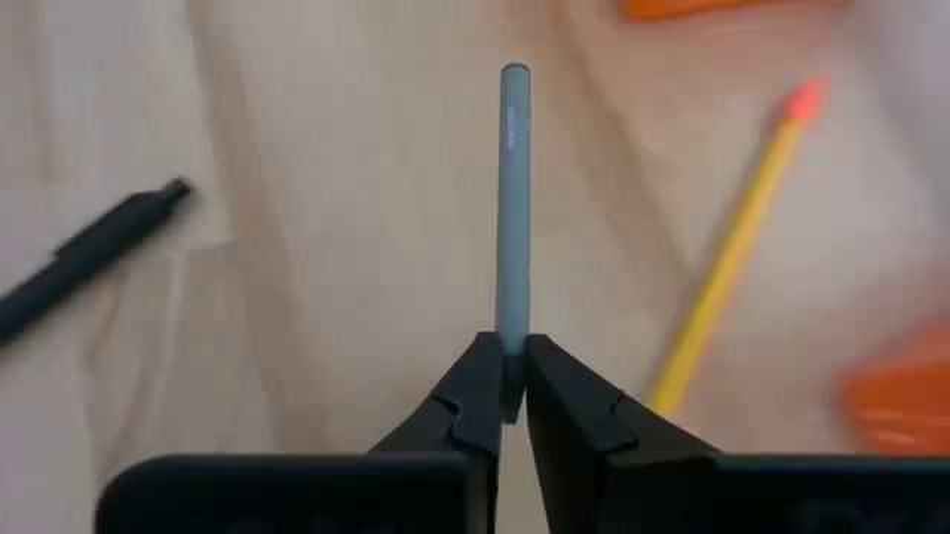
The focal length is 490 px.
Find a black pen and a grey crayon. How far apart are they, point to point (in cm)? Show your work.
Black pen: pixel (89, 267), depth ~ 13.8 cm
Grey crayon: pixel (512, 209), depth ~ 11.2 cm
Difference across the image ~ 12.0 cm
Depth difference = 13.8 - 11.2 = 2.6 cm
Straight-line distance = sqrt(difference across the image**2 + depth difference**2) = sqrt(12.0**2 + 2.6**2) = 12.3 cm
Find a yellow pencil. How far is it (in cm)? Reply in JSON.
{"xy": [728, 258], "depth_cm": 16.2}
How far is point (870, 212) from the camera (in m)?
0.18
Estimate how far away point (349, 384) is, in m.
0.14
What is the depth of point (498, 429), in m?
0.07
